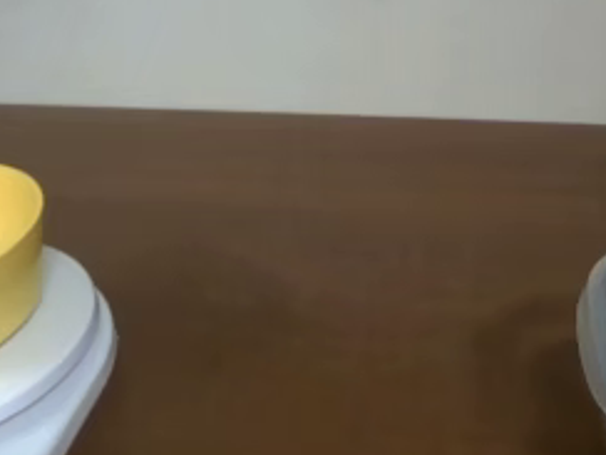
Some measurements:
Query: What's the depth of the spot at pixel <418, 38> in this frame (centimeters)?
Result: 59.2 centimeters
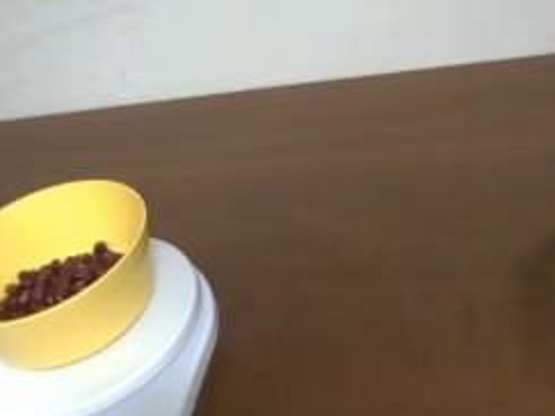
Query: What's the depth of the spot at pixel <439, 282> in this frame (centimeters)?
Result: 42.6 centimeters
